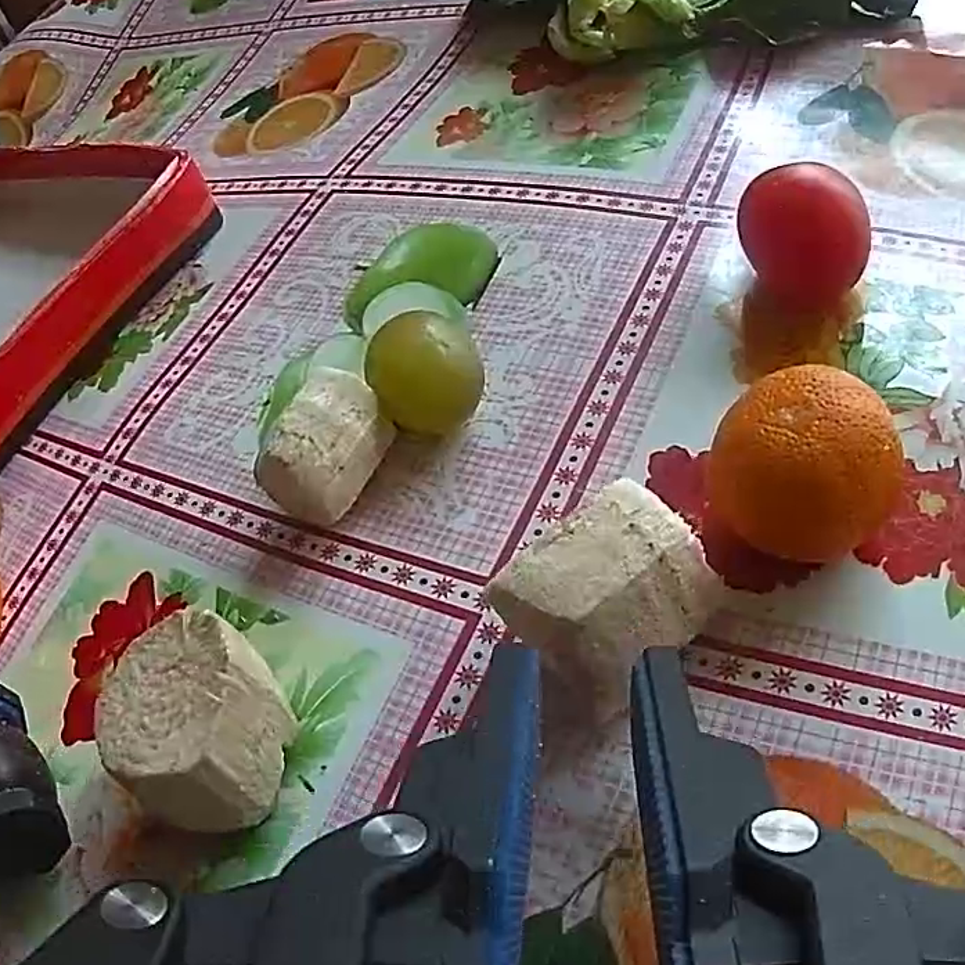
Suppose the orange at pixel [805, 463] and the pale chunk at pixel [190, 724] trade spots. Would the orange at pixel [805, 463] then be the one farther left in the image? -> yes
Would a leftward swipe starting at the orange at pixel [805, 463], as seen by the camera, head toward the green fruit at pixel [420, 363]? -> yes
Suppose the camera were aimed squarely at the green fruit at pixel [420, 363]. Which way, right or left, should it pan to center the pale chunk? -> left
